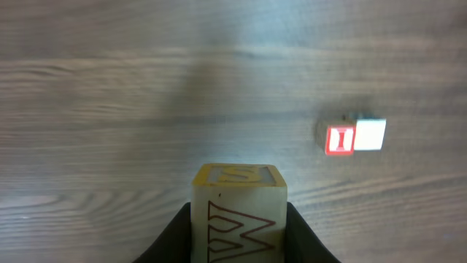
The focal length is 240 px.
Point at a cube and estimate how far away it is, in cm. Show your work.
Location: (238, 197)
Edges: (191, 213), (285, 213)
Span in the image = 285 - 191 = 94 px
Real span ≈ 3.1 cm
Distance = focal length × real span / span in the image = 240 × 3.1 / 94 = 7.9 cm
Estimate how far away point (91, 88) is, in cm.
25.6
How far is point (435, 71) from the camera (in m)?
0.25
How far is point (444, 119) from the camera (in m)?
0.27
